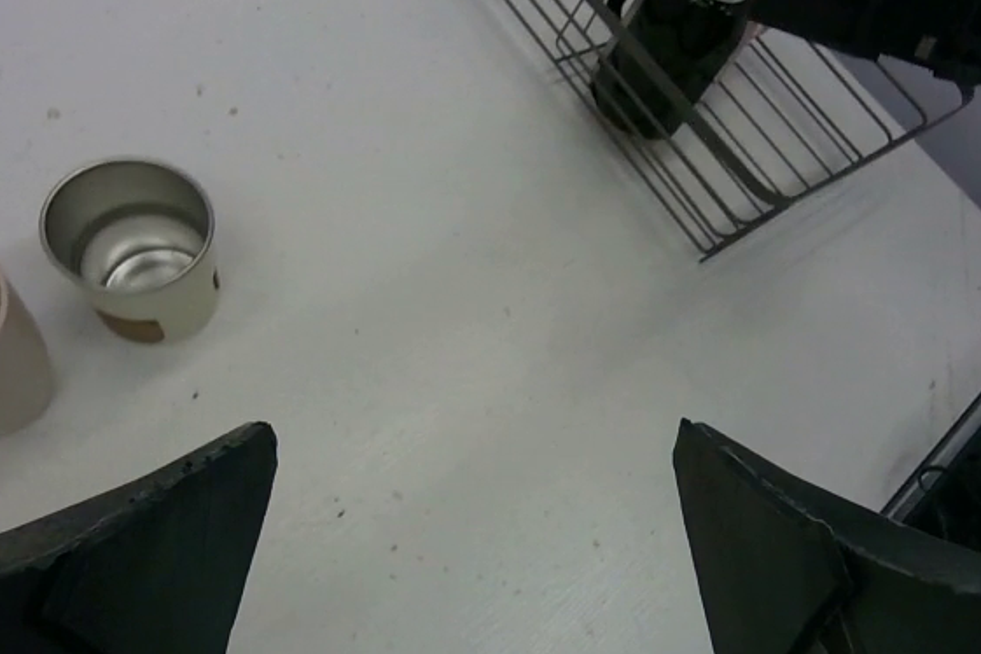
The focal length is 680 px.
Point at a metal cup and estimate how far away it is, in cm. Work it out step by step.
Pixel: (128, 226)
Endpoints: (121, 159), (136, 340)
Span in pixels = √((136 - 121)² + (340 - 159)²) = 182 px
Real span ≈ 9.5 cm
Depth = focal length · real span / span in pixels = 680 · 9.5 / 182 = 35.5 cm
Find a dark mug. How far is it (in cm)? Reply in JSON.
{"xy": [688, 18], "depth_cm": 43.4}
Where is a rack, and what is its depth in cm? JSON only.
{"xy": [765, 139], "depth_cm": 59.0}
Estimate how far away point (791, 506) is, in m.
0.102
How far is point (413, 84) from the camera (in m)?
0.511
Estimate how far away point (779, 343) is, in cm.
51.2
